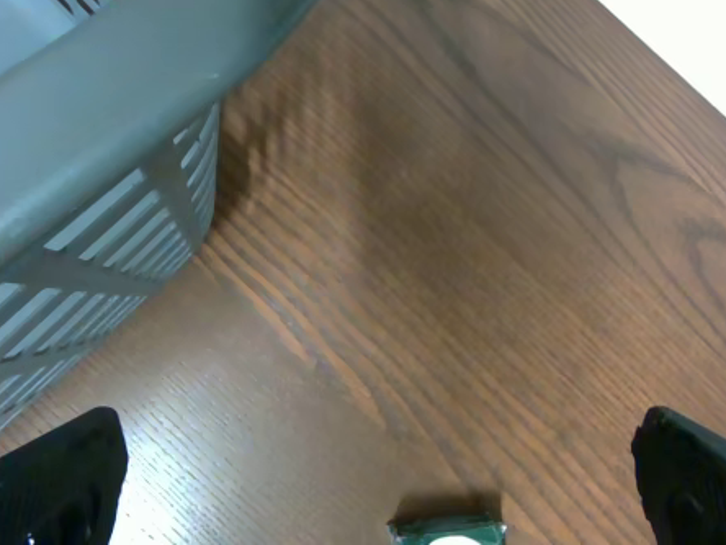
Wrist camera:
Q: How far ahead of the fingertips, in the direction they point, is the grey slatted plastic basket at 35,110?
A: About 1.1 centimeters
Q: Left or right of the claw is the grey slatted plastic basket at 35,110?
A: Left
